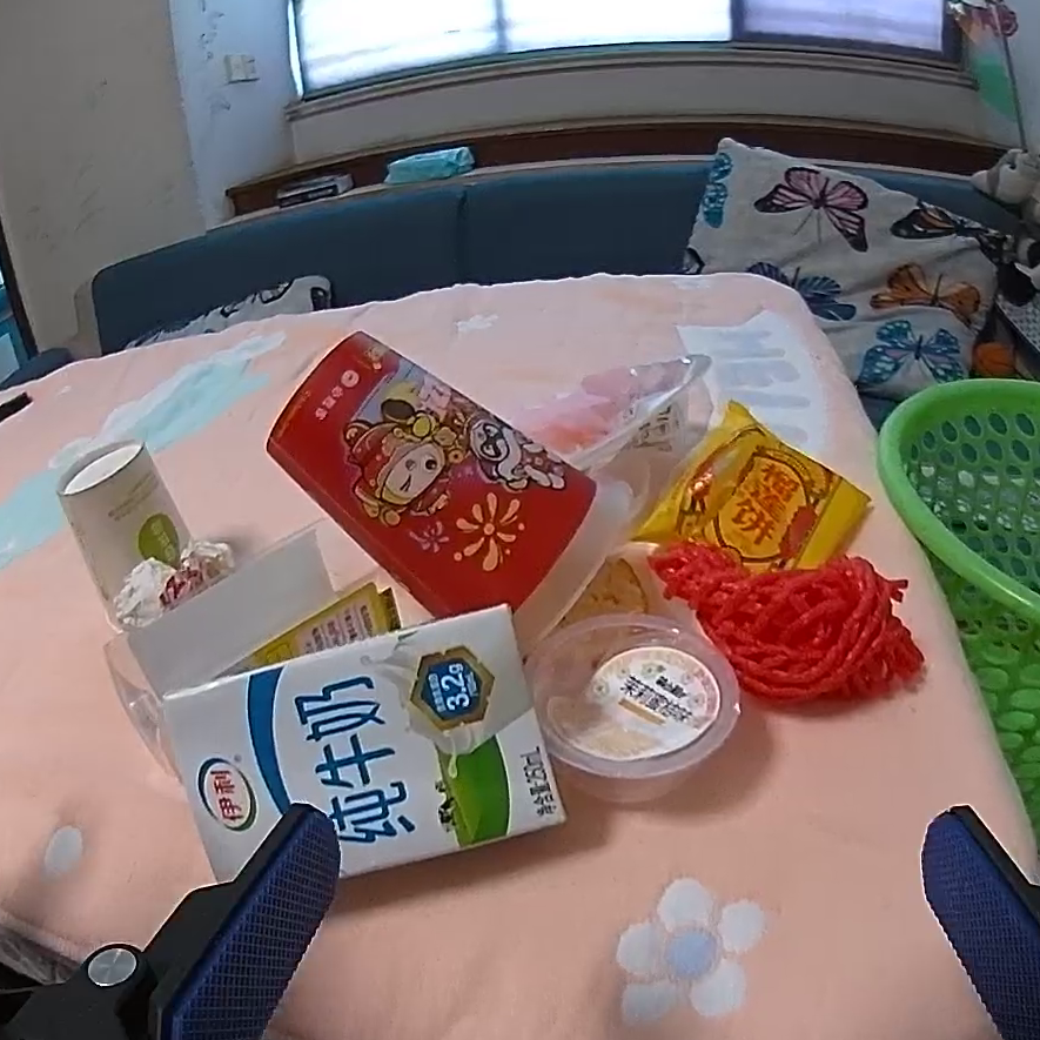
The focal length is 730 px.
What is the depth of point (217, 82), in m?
1.28
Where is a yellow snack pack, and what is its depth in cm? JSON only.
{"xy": [760, 497], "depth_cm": 30.8}
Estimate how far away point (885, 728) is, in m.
0.25
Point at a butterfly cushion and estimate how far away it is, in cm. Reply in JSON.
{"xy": [860, 250], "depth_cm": 114.4}
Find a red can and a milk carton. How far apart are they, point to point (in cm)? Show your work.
Red can: at (437, 480), depth ~ 22.1 cm
Milk carton: at (367, 738), depth ~ 18.6 cm
Gap across the image ~ 7.7 cm
Depth gap = 22.1 - 18.6 = 3.5 cm
Total distance = sqrt(gap across the image**2 + depth gap**2) = sqrt(7.7**2 + 3.5**2) = 8.5 cm
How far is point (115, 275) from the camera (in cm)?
132.8
